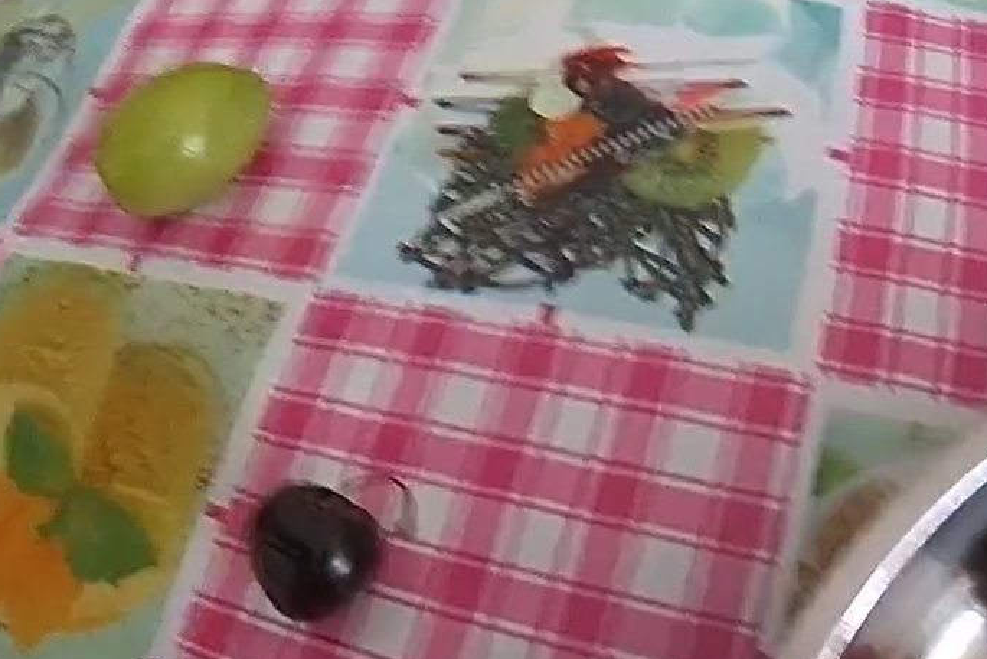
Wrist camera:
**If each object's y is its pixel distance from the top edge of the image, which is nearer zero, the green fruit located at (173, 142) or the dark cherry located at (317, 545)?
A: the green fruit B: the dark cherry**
A

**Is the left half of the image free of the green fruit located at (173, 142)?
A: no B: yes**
A

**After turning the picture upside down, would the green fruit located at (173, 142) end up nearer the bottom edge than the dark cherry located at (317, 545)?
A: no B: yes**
B

